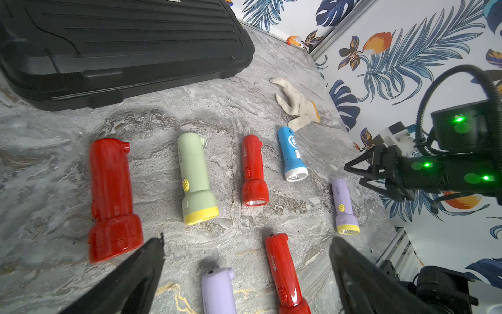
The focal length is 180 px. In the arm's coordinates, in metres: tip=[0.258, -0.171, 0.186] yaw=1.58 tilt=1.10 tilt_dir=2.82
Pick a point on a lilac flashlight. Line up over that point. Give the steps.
Lilac flashlight: pixel (218, 300)
Spot straight below the gripper: (171, 254)
Error right in the image ≈ 0.058 m
Error up in the image ≈ -0.044 m
Image right, in the arm's axes = (cos(yaw), sin(yaw)) = (cos(1.58), sin(1.58)) = (-0.009, 1.000)
Image up, in the arm's axes = (-sin(yaw), cos(yaw)) = (-1.000, -0.009)
Move = error right × image right + error up × image up = 0.058 × (-0.009, 1.000) + (-0.044) × (-1.000, -0.009) = (0.043, 0.058) m
Goal = tip + move = (0.258, -0.171) + (0.043, 0.058) = (0.301, -0.113) m
Distance to move = √(0.043² + 0.058²) = 0.072 m
Lined up before the move (within 0.02 m)? 0.072 ≥ 0.02, so no
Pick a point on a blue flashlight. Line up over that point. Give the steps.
Blue flashlight: pixel (295, 169)
Spot straight below the gripper: (171, 254)
Error right in the image ≈ 0.201 m
Error up in the image ≈ 0.143 m
Image right, in the arm's axes = (cos(yaw), sin(yaw)) = (cos(1.58), sin(1.58)) = (-0.009, 1.000)
Image up, in the arm's axes = (-sin(yaw), cos(yaw)) = (-1.000, -0.009)
Move = error right × image right + error up × image up = 0.201 × (-0.009, 1.000) + 0.143 × (-1.000, -0.009) = (-0.145, 0.200) m
Goal = tip + move = (0.258, -0.171) + (-0.145, 0.200) = (0.113, 0.029) m
Distance to move = √((-0.145)² + 0.200²) = 0.247 m
Lined up before the move (within 0.02 m)? 0.247 ≥ 0.02, so no
